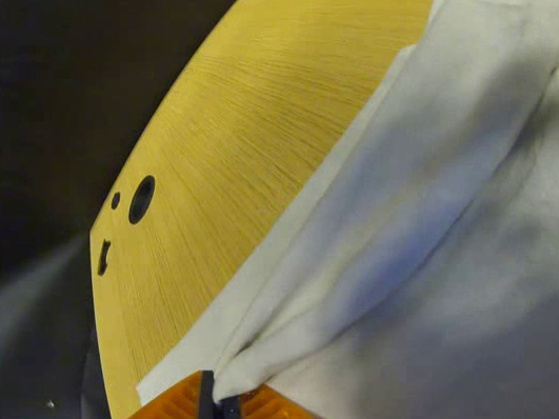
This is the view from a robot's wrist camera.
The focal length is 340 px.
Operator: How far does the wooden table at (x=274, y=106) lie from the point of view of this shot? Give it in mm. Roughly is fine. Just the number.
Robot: 200
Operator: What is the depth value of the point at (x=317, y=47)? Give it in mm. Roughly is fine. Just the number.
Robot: 187
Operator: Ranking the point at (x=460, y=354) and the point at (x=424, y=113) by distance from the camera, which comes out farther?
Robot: point at (x=424, y=113)
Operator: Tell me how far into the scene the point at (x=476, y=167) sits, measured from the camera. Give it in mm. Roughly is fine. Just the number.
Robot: 86
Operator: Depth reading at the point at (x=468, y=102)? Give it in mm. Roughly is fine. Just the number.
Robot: 93
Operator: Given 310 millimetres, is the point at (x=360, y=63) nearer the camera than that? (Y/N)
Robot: Y
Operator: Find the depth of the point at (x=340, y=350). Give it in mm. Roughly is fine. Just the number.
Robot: 100
